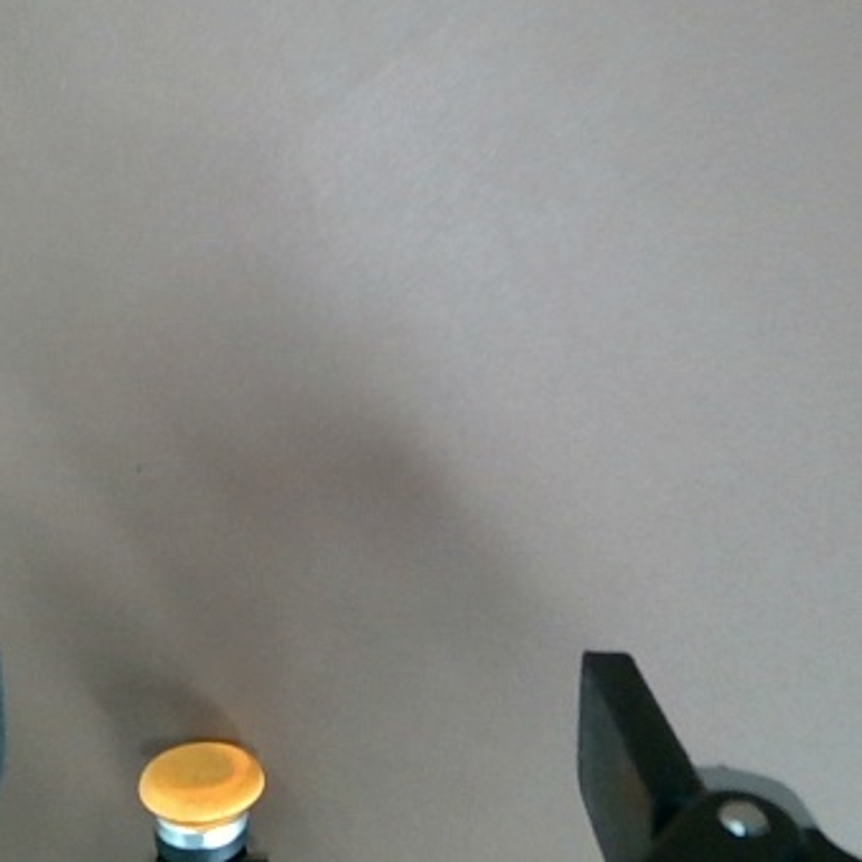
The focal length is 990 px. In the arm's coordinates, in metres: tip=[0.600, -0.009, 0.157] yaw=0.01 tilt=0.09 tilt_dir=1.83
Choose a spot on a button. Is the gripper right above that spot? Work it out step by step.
Button: pixel (204, 784)
Where the gripper would land: (338, 486)
Gap right in the image ~ -0.042 m
Gap up in the image ~ -0.088 m
Image right, in the arm's axes = (cos(yaw), sin(yaw)) = (cos(0.01), sin(0.01)) = (1.000, 0.010)
Image up, in the arm's axes = (-sin(yaw), cos(yaw)) = (-0.010, 1.000)
Move = gap right * image right + gap up * image up = -0.042 * (1.000, 0.010) + (-0.088) * (-0.010, 1.000) = (-0.041, -0.088) m
Goal = tip + move = (0.600, -0.009) + (-0.041, -0.088) = (0.559, -0.097) m
Distance to move = sqrt((-0.041)**2 + (-0.088)**2) = 0.097 m
Lined up (within 0.02 m)? 0.097 >= 0.02, so no
